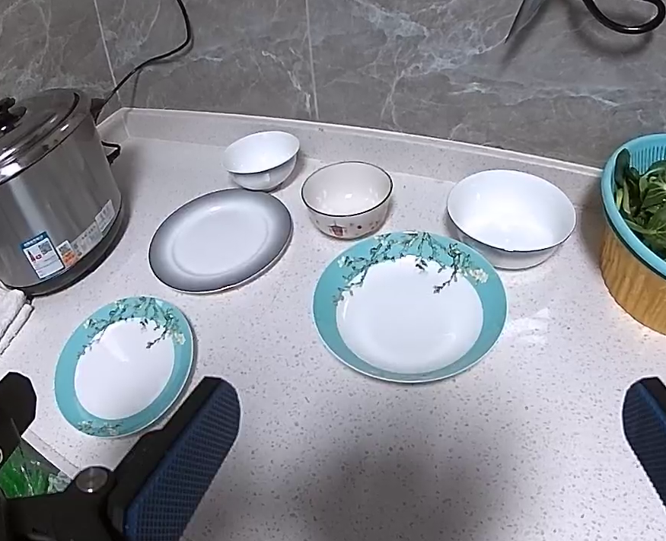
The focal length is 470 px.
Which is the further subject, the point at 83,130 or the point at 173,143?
the point at 173,143

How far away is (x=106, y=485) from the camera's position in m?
0.07

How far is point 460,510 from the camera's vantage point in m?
0.36

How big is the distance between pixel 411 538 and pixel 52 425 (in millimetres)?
412

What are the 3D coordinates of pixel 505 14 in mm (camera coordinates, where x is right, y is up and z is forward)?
(188, 298, 454)

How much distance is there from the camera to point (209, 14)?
615 mm

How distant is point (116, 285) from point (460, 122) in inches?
20.62

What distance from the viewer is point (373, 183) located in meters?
0.61

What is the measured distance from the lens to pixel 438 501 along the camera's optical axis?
36.7 cm

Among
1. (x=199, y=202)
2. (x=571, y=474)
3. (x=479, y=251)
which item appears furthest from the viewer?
(x=199, y=202)

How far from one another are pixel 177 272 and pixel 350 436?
326 mm

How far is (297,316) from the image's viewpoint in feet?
1.74

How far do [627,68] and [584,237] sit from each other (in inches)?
9.33

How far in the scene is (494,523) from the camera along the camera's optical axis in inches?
13.50

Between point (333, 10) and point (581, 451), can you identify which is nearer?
point (581, 451)

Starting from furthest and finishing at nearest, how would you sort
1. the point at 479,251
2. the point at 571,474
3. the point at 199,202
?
the point at 199,202
the point at 479,251
the point at 571,474

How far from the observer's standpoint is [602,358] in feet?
1.42

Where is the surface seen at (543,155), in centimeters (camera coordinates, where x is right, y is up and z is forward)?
(28.3, 15.6, 57.3)

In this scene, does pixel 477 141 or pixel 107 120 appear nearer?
pixel 477 141

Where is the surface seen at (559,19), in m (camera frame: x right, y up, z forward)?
(0.247, 0.288, 0.429)

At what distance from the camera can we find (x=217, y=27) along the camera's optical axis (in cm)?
62.9

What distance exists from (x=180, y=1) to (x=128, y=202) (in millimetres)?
335

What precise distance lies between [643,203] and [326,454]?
0.41 meters
